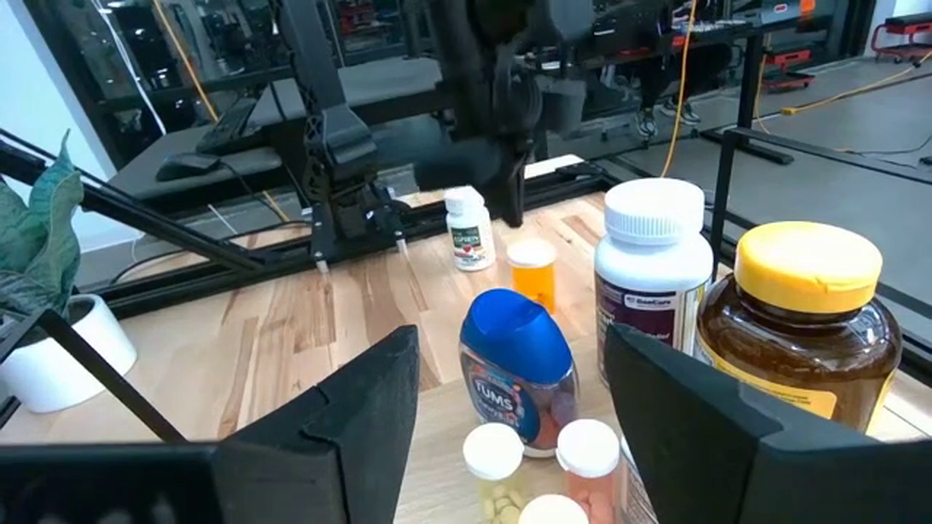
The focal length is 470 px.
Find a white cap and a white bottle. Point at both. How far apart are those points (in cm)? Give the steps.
White cap: pixel (656, 205), depth ~ 24.0 cm
White bottle: pixel (468, 213), depth ~ 51.0 cm
Gap in the image plane ~ 10.3 cm
Depth gap = 51.0 - 24.0 = 27.0 cm
Distance = sqrt(gap in the image plane**2 + depth gap**2) = sqrt(10.3**2 + 27.0**2) = 28.9 cm
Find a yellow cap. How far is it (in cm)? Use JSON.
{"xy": [807, 264], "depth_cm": 16.7}
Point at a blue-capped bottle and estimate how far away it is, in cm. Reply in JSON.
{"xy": [516, 358], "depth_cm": 23.1}
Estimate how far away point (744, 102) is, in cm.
282.9
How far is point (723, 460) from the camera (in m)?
0.064
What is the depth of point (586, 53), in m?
2.089
